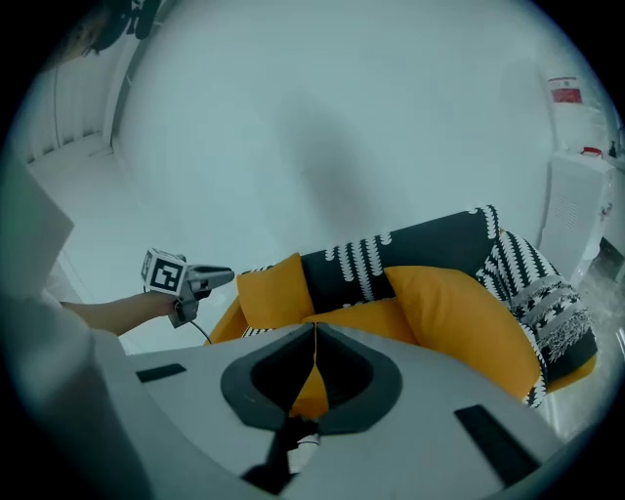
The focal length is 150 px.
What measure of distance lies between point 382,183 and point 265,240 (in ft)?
2.157

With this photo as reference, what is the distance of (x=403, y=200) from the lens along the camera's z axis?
0.510m

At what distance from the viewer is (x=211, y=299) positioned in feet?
4.419

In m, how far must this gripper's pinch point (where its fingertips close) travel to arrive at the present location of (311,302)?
0.606

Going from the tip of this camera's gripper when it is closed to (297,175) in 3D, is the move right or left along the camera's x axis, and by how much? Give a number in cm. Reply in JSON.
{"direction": "left", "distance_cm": 6.2}

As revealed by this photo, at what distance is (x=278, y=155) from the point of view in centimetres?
54.2

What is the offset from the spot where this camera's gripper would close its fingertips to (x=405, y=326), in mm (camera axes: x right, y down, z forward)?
(288, 176, 271)

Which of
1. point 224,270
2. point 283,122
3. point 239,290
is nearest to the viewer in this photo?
point 224,270

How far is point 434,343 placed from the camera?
248 mm

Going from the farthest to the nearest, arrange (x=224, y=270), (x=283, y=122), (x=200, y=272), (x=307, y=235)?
(x=307, y=235), (x=283, y=122), (x=224, y=270), (x=200, y=272)

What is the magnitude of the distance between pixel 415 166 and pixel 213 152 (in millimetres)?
925

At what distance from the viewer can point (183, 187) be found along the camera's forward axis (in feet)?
2.485

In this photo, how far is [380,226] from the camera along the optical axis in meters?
0.597

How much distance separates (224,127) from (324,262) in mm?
822

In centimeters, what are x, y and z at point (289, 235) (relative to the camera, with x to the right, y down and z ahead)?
(-12.6, -8.4, 75.7)

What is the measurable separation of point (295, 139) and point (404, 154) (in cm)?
41.4

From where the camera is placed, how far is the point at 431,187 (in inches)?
17.57

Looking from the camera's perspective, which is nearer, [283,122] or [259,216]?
[283,122]

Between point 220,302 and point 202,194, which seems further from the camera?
point 220,302

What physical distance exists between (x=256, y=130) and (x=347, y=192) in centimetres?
47.4

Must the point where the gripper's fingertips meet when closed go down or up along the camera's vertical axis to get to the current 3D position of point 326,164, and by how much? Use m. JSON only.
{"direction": "up", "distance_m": 0.391}

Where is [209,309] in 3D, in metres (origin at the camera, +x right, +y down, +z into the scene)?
(-1.125, 0.618, 1.334)

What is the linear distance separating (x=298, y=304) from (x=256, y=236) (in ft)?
1.480

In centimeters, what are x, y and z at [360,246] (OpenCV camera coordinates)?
(20.8, -2.3, 63.2)

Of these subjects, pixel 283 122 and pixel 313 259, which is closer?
pixel 283 122

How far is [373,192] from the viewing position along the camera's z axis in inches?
20.90

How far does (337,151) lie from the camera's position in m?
0.483
